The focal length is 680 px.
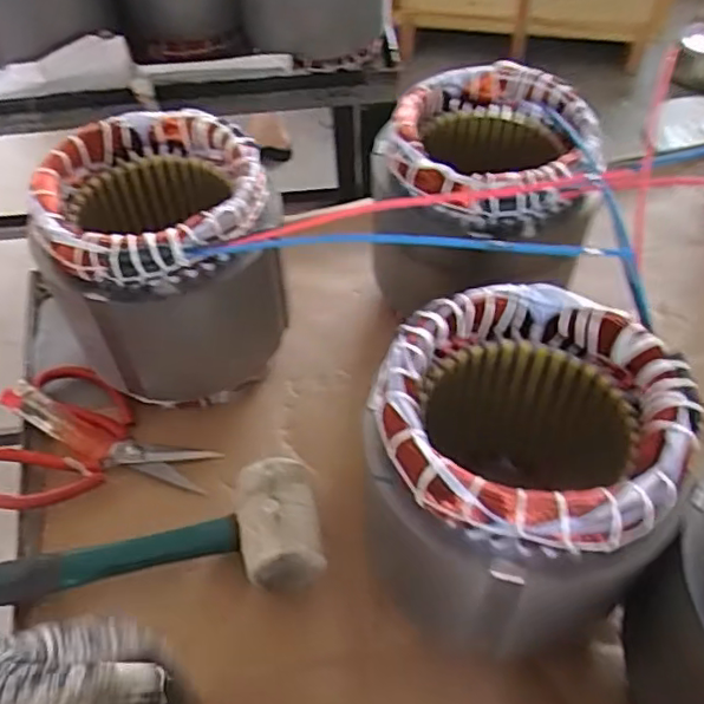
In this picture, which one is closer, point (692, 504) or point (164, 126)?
point (692, 504)

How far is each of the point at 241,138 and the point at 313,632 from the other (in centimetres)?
30.8

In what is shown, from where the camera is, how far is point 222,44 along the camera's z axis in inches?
30.20

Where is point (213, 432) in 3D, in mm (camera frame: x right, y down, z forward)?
(-99, 57, 486)

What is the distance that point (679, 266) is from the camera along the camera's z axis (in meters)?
0.590

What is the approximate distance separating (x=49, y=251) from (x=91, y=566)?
187mm

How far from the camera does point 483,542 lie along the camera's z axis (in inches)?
11.87

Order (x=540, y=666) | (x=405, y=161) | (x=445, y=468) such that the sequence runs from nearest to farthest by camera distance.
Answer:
(x=445, y=468) → (x=540, y=666) → (x=405, y=161)

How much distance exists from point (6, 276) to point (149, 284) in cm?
135.3

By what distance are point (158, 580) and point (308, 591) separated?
0.091 metres

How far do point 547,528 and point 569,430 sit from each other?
0.438 feet

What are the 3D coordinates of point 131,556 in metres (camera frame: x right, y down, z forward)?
(-0.131, 0.122, 0.406)

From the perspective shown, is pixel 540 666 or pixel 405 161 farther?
pixel 405 161

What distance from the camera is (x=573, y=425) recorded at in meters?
0.398

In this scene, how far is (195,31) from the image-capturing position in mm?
754

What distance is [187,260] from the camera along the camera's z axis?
38.8 cm

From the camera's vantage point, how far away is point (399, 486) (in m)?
0.321

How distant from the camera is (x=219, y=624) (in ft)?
1.326

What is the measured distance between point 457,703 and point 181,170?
38.2cm

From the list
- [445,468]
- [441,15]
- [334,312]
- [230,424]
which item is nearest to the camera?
[445,468]

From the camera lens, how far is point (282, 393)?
514 millimetres

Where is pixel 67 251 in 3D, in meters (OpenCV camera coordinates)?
(-0.163, -0.058, 0.392)

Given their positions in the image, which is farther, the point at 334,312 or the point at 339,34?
the point at 339,34
